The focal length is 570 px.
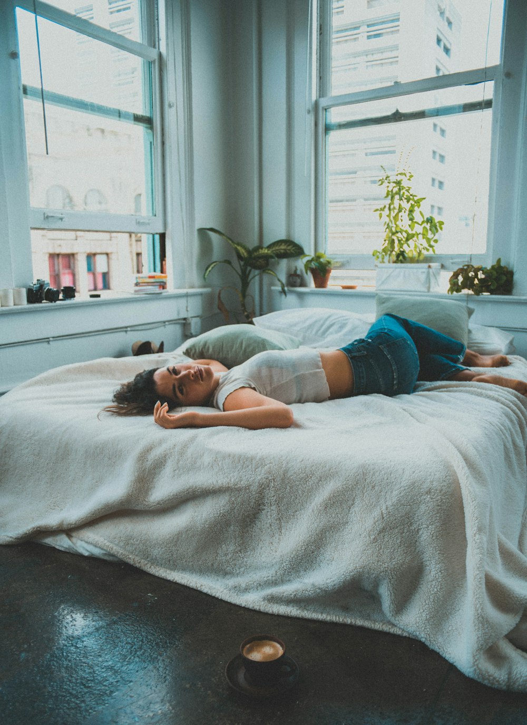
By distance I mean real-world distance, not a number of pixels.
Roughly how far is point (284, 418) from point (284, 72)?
10.1ft

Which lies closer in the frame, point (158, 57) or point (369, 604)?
point (369, 604)

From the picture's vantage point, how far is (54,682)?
1.29 metres

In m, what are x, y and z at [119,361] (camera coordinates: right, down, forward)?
(-0.67, -0.01, 2.67)

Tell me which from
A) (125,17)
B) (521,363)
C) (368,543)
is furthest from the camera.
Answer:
(125,17)

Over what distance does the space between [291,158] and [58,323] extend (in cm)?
208

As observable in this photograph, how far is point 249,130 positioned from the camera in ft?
13.7

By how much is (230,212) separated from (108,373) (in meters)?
2.14

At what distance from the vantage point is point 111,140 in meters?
3.45

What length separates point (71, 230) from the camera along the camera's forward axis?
3.22m

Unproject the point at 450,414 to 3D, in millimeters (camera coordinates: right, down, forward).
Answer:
(637, 177, 1960)

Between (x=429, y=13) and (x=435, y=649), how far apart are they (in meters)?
3.66

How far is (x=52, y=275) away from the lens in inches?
129

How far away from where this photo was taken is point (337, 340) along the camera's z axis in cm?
302

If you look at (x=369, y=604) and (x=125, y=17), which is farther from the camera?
(x=125, y=17)

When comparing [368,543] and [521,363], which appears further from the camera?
[521,363]

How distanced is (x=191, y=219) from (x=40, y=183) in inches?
45.0

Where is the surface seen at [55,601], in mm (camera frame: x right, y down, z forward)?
(-578, 664, 1597)

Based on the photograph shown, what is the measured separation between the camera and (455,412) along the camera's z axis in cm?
197

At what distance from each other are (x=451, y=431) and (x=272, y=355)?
2.35 feet

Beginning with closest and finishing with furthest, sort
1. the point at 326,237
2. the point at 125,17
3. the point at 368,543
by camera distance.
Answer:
1. the point at 368,543
2. the point at 125,17
3. the point at 326,237

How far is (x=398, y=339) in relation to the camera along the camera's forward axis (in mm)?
2311

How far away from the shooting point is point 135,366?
2705 millimetres
